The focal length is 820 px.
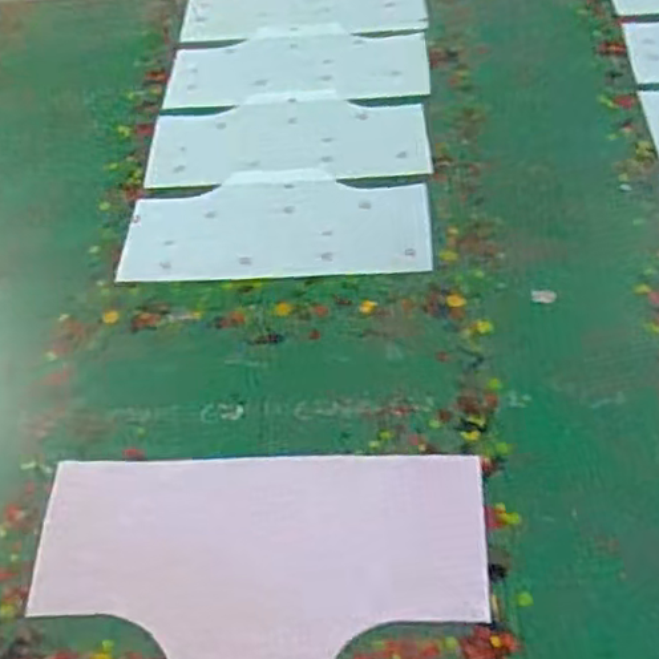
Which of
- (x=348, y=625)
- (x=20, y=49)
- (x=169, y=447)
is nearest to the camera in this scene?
(x=348, y=625)

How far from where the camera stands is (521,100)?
84.6cm

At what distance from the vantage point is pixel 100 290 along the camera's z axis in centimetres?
74.7

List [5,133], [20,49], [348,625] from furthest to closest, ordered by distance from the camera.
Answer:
[20,49] → [5,133] → [348,625]

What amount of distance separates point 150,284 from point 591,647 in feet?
1.522

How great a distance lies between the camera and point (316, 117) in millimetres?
854

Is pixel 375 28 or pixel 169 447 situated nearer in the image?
pixel 169 447

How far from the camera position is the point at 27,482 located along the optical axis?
2.093 feet

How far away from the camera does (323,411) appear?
2.175 ft

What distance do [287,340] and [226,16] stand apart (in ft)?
1.554

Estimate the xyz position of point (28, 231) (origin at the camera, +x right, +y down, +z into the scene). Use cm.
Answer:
(-29.3, -9.5, 80.0)

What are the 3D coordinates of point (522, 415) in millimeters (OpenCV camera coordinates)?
(151, 67, 645)

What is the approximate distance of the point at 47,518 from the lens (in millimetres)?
619

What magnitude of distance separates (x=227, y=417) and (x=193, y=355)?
0.221 feet

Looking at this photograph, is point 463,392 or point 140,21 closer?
point 463,392

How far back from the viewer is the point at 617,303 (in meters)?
0.699

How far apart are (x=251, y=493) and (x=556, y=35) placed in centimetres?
60.9

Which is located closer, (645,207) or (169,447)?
(169,447)

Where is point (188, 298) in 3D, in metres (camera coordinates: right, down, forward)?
(-0.126, -0.028, 0.733)

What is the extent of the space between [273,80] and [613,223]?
39.3 centimetres

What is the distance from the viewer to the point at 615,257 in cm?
72.5

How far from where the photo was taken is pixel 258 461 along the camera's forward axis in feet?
2.089

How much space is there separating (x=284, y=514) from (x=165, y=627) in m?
0.112
